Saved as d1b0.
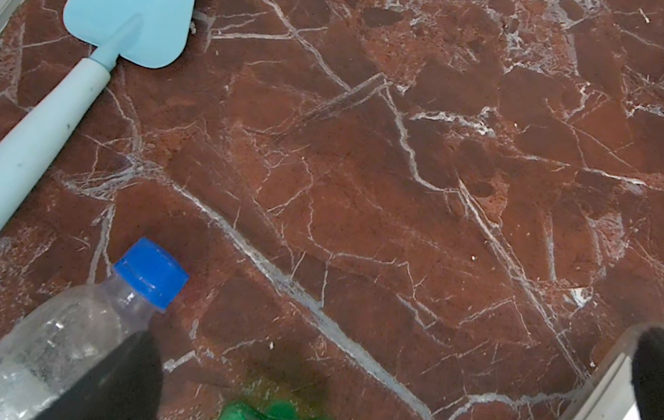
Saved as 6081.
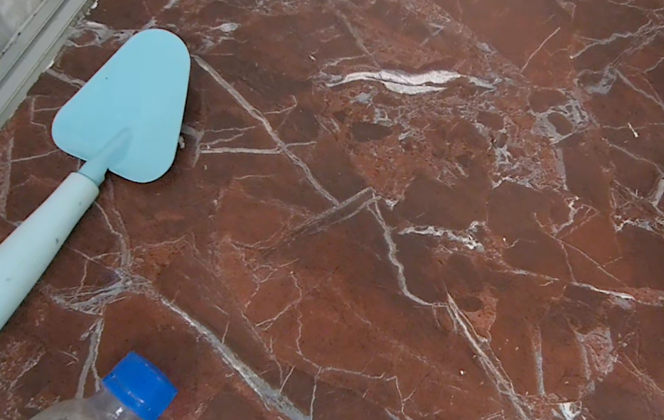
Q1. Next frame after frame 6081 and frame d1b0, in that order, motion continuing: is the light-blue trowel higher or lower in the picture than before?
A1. Higher

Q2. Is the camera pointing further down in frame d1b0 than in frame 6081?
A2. Yes

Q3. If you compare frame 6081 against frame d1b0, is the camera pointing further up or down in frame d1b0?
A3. Down

